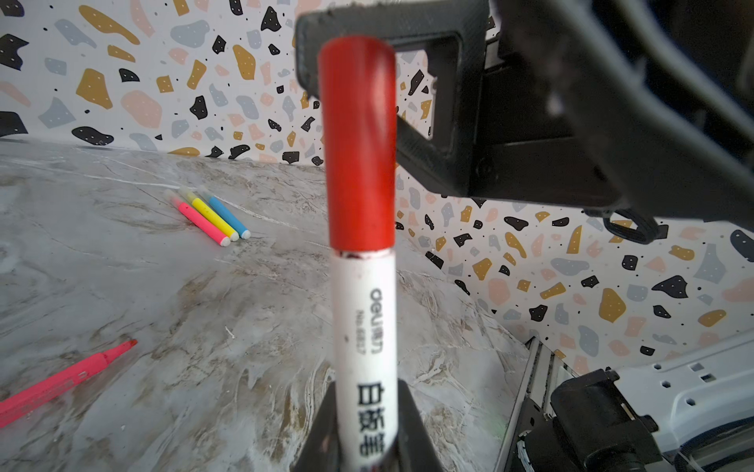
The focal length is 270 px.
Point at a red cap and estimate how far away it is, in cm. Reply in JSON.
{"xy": [357, 59], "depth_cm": 5.2}
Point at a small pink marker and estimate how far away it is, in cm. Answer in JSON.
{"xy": [171, 195], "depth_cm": 41.7}
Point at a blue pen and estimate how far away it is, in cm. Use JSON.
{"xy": [213, 200], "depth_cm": 44.8}
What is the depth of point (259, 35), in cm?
54.0
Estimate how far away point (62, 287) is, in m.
0.27
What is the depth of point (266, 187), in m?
0.58
